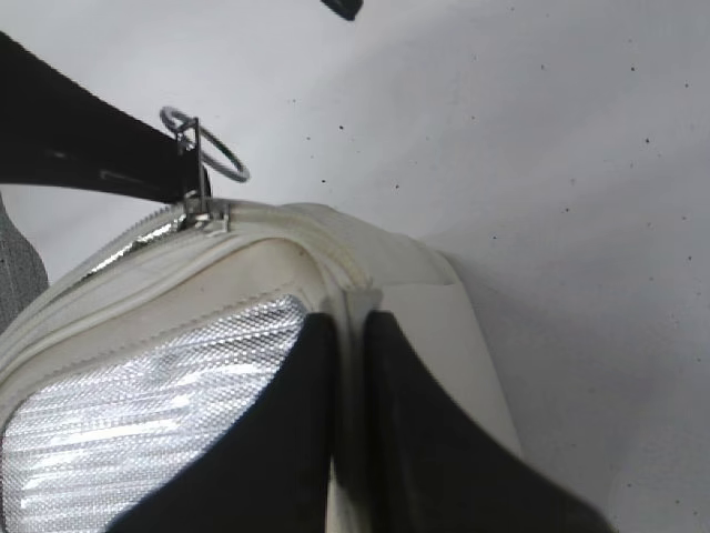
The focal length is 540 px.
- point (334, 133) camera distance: 272 mm
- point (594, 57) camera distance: 227 mm
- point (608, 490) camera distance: 217 mm
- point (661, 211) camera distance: 215 mm
